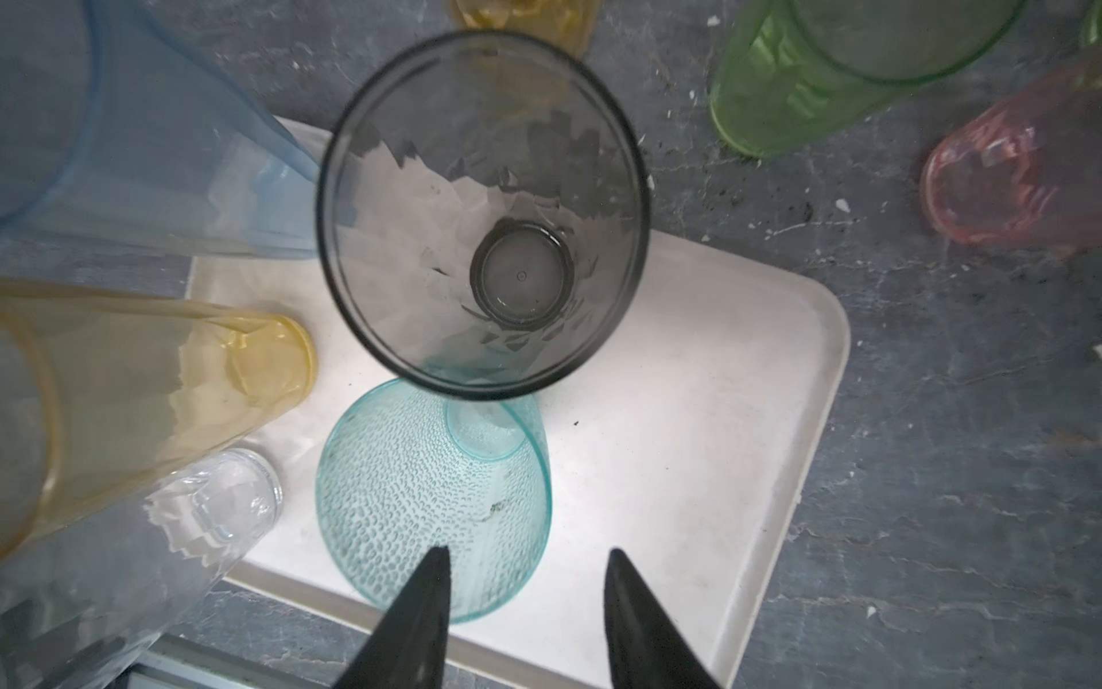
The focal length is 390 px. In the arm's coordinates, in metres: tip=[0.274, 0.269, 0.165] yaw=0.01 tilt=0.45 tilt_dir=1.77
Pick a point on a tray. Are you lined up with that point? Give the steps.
Tray: pixel (686, 420)
Spot straight below the gripper: (544, 426)
Error right in the image ~ 0.086 m
Error up in the image ~ 0.005 m
Image right, in the arm's axes = (cos(yaw), sin(yaw)) = (cos(0.01), sin(0.01)) = (1.000, 0.010)
Image up, in the arm's axes = (-sin(yaw), cos(yaw)) = (-0.010, 1.000)
Move = error right * image right + error up * image up = 0.086 * (1.000, 0.010) + 0.005 * (-0.010, 1.000) = (0.086, 0.006) m
Target = tip + move = (0.274, 0.269) + (0.086, 0.006) = (0.360, 0.275) m
Length of the move = sqrt(0.086**2 + 0.006**2) = 0.086 m
Lined up (within 0.02 m)? 0.086 >= 0.02, so no
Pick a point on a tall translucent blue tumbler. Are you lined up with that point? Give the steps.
Tall translucent blue tumbler: pixel (143, 156)
Spot straight below the gripper: (544, 426)
Error right in the image ~ -0.112 m
Error up in the image ~ 0.103 m
Image right, in the arm's axes = (cos(yaw), sin(yaw)) = (cos(0.01), sin(0.01)) = (1.000, 0.010)
Image up, in the arm's axes = (-sin(yaw), cos(yaw)) = (-0.010, 1.000)
Move = error right * image right + error up * image up = -0.112 * (1.000, 0.010) + 0.103 * (-0.010, 1.000) = (-0.113, 0.102) m
Target = tip + move = (0.274, 0.269) + (-0.113, 0.102) = (0.161, 0.371) m
Length of the move = sqrt((-0.113)**2 + 0.102**2) = 0.152 m
Lined up (within 0.02 m)? 0.152 >= 0.02, so no
